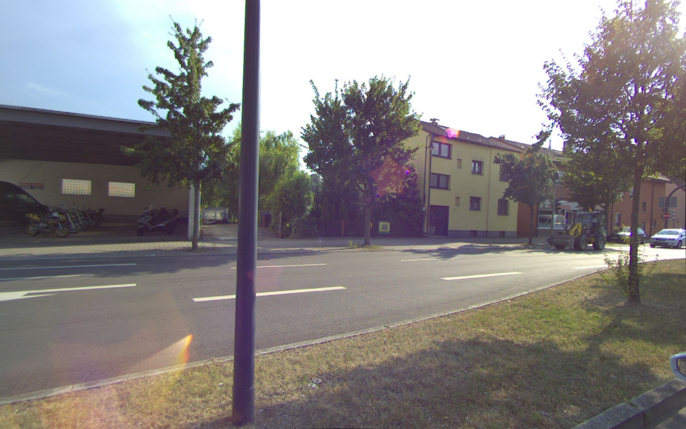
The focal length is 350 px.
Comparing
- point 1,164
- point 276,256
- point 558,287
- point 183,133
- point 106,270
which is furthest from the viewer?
point 1,164

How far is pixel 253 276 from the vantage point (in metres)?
8.29

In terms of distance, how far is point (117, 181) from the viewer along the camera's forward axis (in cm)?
3161

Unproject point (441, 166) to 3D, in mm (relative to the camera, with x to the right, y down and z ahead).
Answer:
(6971, -3540, 25604)

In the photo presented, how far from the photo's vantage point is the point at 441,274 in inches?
359

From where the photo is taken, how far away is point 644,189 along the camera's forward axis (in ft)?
139

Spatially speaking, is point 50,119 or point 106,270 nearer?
point 106,270

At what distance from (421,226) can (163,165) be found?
56.7 ft

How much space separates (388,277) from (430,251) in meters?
7.68

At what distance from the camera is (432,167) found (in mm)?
25207

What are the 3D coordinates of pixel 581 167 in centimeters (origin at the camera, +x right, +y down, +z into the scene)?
(436, -87, 649)

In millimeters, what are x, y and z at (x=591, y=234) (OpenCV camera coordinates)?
(15387, 1032, 22024)

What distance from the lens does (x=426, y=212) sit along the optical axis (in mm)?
24964

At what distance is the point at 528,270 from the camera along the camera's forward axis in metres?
10.6

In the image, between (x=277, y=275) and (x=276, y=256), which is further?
(x=276, y=256)

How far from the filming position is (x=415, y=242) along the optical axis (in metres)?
19.7

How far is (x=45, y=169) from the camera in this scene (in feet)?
96.3

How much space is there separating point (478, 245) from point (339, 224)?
8.33 metres

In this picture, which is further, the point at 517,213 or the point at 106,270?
the point at 517,213

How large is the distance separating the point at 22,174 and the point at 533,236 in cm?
4247

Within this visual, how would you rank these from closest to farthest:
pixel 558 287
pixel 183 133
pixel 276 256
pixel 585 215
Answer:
pixel 558 287, pixel 276 256, pixel 183 133, pixel 585 215

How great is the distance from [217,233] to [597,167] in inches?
626

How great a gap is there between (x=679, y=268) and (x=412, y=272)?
8.53 meters
